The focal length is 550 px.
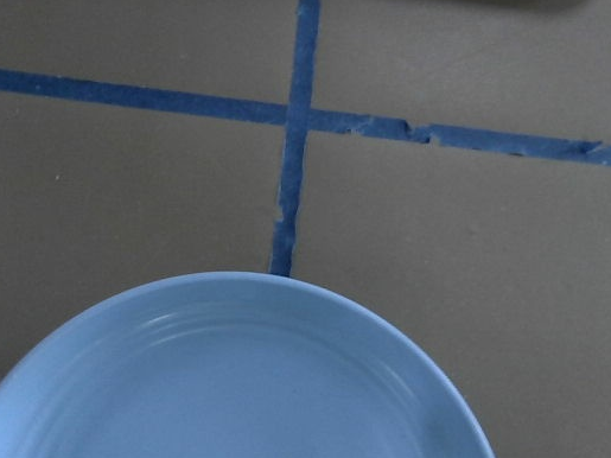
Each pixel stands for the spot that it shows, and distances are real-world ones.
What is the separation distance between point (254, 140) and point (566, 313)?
0.152 metres

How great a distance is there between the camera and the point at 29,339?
0.219m

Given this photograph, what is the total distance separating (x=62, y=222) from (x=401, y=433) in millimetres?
163

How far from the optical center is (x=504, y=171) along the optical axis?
0.242 meters

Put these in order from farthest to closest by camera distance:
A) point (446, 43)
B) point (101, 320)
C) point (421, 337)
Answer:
point (446, 43) → point (421, 337) → point (101, 320)

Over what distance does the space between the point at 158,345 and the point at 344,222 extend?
0.092 meters

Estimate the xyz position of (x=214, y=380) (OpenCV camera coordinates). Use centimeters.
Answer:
(-3.7, 6.1, 21.7)

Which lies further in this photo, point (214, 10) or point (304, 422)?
point (214, 10)

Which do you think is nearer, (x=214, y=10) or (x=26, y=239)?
(x=26, y=239)

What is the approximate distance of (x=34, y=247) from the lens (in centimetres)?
22.5

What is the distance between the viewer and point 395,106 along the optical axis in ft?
0.801

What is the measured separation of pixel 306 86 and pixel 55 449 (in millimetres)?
181

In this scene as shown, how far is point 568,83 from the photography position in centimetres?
25.0

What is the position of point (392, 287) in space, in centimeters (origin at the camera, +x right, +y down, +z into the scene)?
(3.6, 2.5, 23.0)

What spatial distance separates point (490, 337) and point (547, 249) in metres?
0.045

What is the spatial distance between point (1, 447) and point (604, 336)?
24.4 cm

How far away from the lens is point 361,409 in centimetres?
21.8

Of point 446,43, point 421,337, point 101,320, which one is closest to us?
point 101,320

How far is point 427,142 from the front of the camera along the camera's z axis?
24.2 cm

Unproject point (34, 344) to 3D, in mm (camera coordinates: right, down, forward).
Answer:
(-110, 47, 219)

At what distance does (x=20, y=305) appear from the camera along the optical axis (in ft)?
0.725

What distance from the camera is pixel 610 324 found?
233mm
